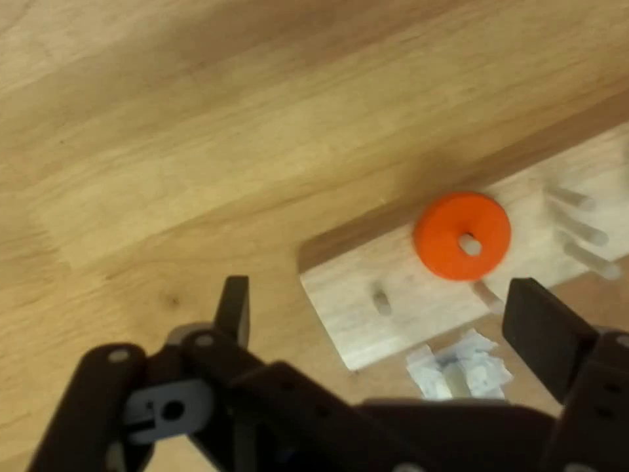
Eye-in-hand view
The single short dowel seen at (382,303) has a depth from the camera of 0.211 meters.
The distance between the camera and the spot at pixel (189,317) comes out to 0.220 meters.
In camera coordinates, the disc seen at (458,262) has a depth of 0.199 meters.
